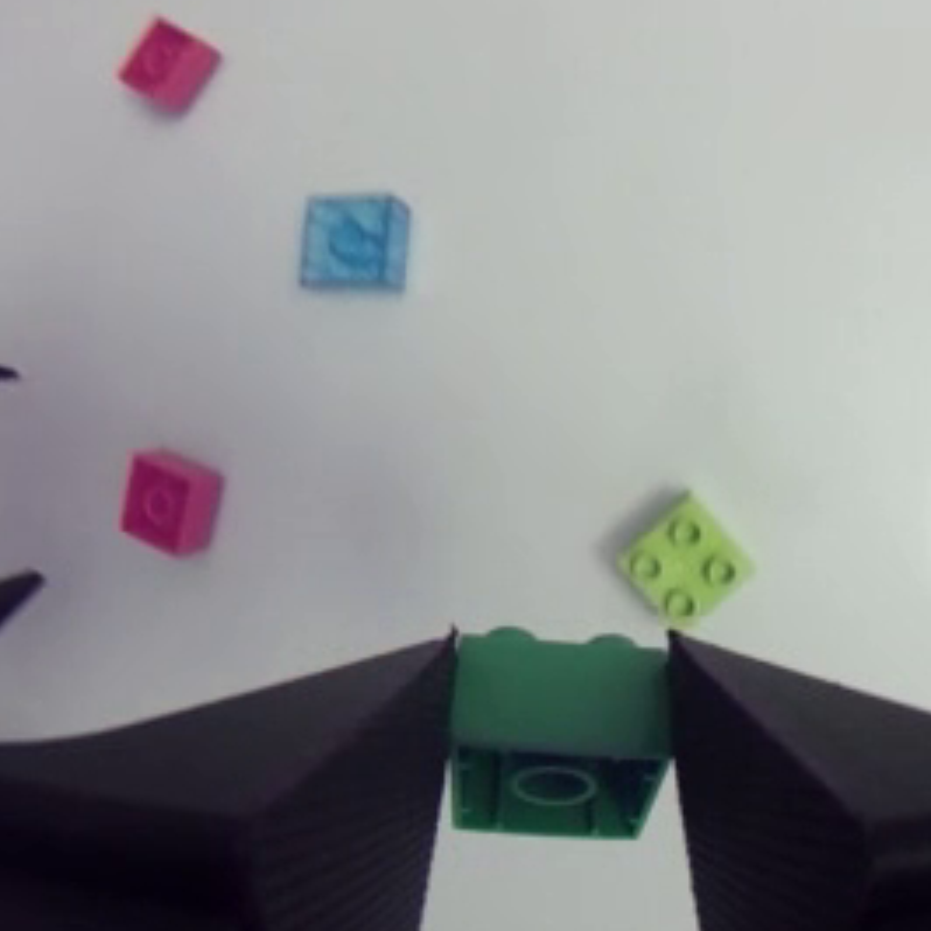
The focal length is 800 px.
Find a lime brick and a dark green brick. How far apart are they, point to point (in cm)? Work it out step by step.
Lime brick: pixel (687, 561), depth ≈ 24.2 cm
Dark green brick: pixel (547, 747), depth ≈ 10.1 cm
Gap in the image plane ≈ 3.9 cm
Depth gap = 24.2 - 10.1 = 14.1 cm
Straight-line distance = √(gap in the image plane² + depth gap²) = √(3.9² + 14.1²) = 14.6 cm
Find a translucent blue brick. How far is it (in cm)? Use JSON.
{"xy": [358, 239], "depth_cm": 25.1}
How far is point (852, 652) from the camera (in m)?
0.25
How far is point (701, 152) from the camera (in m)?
0.25
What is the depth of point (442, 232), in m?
0.27
